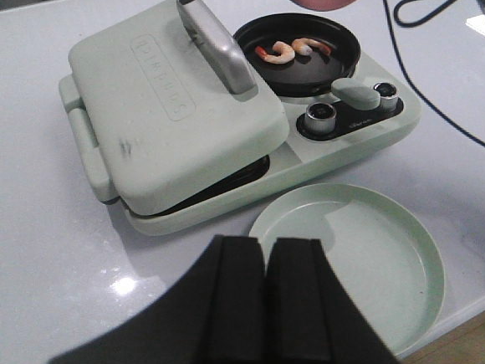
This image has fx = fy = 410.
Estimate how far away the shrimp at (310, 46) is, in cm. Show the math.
Actual span ≈ 5.1 cm
Edges: (292, 46), (329, 46)
Apparent span = 329 - 292 = 37 px
Depth = focal length · actual span / apparent span = 410 · 5.1 / 37 = 56.5 cm
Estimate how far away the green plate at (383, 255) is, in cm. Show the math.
Actual span ≈ 17.7 cm
Edges: (285, 195), (439, 310)
Apparent span = √((439 - 285)² + (310 - 195)²) = 192 px
Depth = focal length · actual span / apparent span = 410 · 17.7 / 192 = 37.8 cm
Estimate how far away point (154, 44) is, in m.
0.441
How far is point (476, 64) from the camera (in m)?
0.627
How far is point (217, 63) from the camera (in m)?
0.368
